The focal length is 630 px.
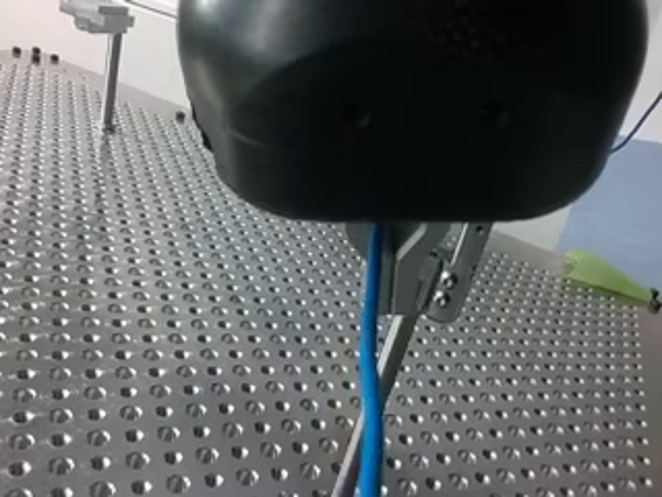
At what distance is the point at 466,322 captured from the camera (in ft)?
1.463

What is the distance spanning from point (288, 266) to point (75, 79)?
453 millimetres

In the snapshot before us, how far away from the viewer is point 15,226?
0.401 meters

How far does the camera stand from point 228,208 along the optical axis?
1.709 feet

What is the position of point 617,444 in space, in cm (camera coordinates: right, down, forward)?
(16.4, 11.2, 35.4)

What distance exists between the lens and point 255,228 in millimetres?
495

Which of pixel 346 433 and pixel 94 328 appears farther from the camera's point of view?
pixel 94 328

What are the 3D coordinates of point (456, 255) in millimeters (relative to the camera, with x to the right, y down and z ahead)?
(39, 2, 195)

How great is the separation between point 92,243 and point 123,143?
214 millimetres

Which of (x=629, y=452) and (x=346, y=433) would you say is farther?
(x=629, y=452)

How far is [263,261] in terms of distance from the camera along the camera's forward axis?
44.6 centimetres

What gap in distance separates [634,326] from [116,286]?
0.409m

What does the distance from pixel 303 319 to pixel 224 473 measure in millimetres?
140

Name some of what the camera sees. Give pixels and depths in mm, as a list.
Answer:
- clip (435, 274): 198 mm

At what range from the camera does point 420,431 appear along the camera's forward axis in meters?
0.318

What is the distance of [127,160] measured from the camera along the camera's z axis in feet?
1.830

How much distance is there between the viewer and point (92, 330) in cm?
32.5

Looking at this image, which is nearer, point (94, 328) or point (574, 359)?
point (94, 328)
